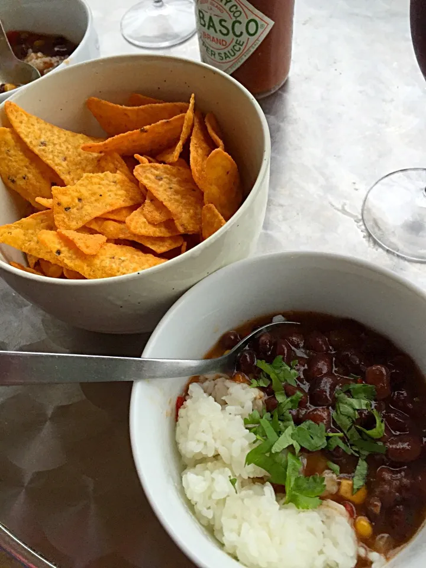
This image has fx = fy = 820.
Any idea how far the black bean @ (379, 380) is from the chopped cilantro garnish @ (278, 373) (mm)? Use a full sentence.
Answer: The real-world distance between the black bean @ (379, 380) and the chopped cilantro garnish @ (278, 373) is approximately 43 mm.
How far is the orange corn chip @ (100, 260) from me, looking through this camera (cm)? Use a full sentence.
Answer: In camera coordinates, the orange corn chip @ (100, 260) has a depth of 35.7 cm.
